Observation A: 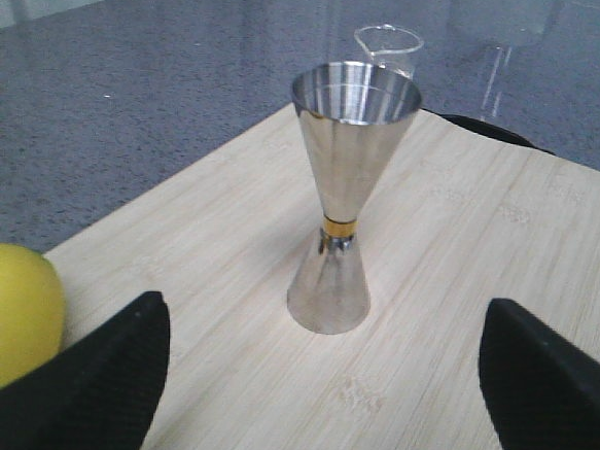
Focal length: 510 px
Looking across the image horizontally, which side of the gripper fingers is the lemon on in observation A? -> left
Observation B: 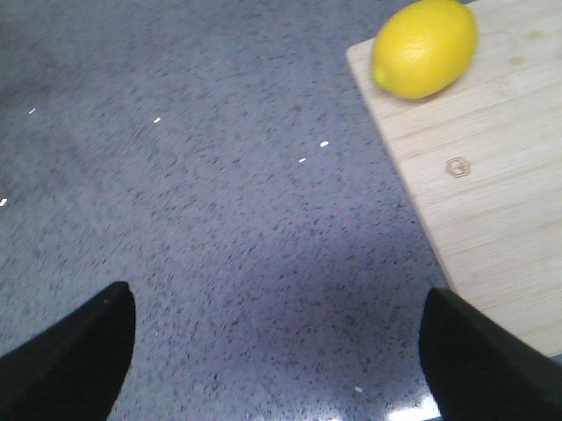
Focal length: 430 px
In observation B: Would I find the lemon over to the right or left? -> right
